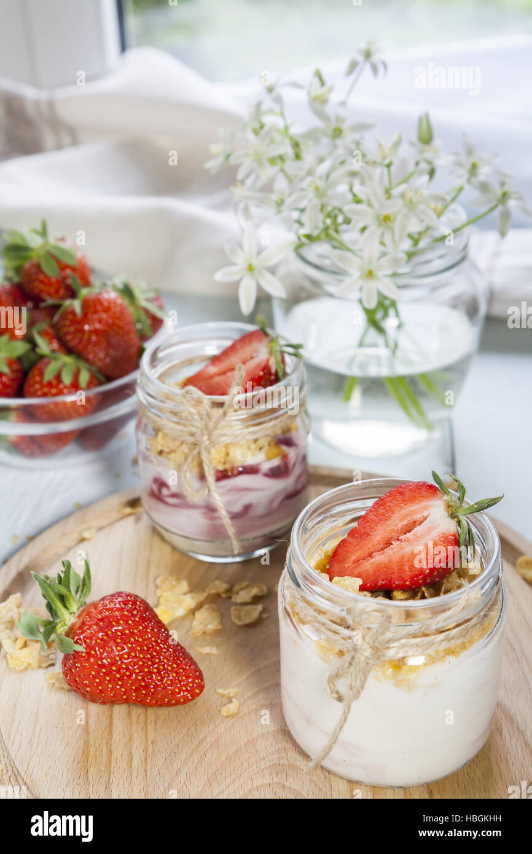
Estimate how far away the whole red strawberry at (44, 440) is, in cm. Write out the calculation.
Endpoints: (0, 439), (79, 431)
True span ~ 3.2 cm
Apparent span = sqrt((79 - 0)**2 + (439 - 431)**2) = 79 px
Focal length ~ 1590 px
Distance from the camera = focal length * true span / apparent span = 1590 * 3.2 / 79 = 64.4 cm
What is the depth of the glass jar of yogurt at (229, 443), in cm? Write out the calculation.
Endpoints: (222, 322), (222, 562)
True span ~ 8.3 cm
Apparent span = 562 - 322 = 240 px
Distance from the camera = focal length * true span / apparent span = 1590 * 8.3 / 240 = 55.0 cm
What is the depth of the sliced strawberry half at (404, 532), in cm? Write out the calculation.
Endpoints: (434, 472), (368, 591)
True span ~ 4.1 cm
Apparent span = sqrt((434 - 368)**2 + (591 - 472)**2) = 136 px
Distance from the camera = focal length * true span / apparent span = 1590 * 4.1 / 136 = 47.9 cm
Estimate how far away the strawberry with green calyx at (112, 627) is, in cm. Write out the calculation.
Endpoints: (63, 561), (190, 702)
True span ~ 6.0 cm
Apparent span = sqrt((190 - 63)**2 + (702 - 561)**2) = 190 px
Distance from the camera = focal length * true span / apparent span = 1590 * 6.0 / 190 = 50.2 cm
